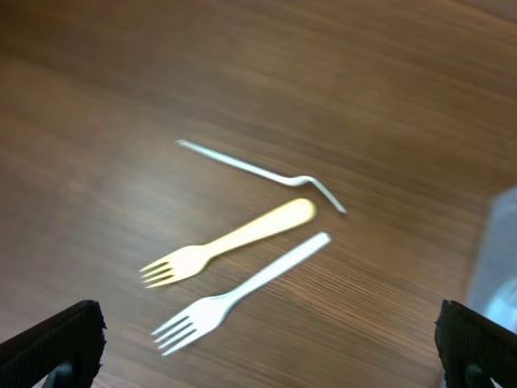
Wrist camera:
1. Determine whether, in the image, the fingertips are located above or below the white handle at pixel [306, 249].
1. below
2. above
1
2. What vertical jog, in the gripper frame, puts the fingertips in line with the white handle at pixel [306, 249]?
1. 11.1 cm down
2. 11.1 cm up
1
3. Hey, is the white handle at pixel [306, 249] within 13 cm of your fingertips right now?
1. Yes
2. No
2
